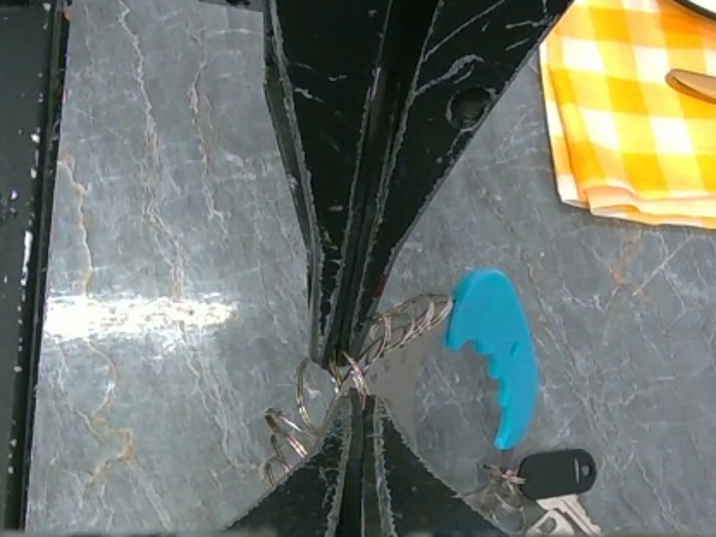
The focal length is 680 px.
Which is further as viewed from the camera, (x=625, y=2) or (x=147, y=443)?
(x=625, y=2)

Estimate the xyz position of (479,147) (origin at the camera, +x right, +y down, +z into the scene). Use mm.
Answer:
(68, -67, 382)

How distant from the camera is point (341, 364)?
6.75 inches

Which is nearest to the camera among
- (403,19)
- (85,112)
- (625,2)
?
(403,19)

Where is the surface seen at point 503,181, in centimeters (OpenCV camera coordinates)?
(8.1, -4.8, 37.8)

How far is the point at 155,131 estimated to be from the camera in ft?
1.14

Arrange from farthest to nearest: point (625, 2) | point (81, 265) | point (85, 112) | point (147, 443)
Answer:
point (625, 2) → point (85, 112) → point (81, 265) → point (147, 443)

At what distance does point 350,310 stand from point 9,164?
0.797 feet

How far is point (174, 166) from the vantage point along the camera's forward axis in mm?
344

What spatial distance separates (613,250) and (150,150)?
25.5cm

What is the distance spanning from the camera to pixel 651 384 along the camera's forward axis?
0.35 m

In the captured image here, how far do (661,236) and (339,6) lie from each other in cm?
33.3

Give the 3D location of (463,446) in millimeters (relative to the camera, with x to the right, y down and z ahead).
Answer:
(52, 88, 323)

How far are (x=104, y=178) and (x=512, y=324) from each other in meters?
0.22

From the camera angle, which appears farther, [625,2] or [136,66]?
[625,2]

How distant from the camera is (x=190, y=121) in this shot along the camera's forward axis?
0.35 m

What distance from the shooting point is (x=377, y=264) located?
0.15 m

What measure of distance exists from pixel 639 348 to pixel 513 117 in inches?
5.84

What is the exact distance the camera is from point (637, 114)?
1.330 feet

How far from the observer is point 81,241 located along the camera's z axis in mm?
323

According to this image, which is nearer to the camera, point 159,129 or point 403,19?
point 403,19

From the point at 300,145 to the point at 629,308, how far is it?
0.953ft

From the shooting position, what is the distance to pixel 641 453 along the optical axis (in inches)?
13.39
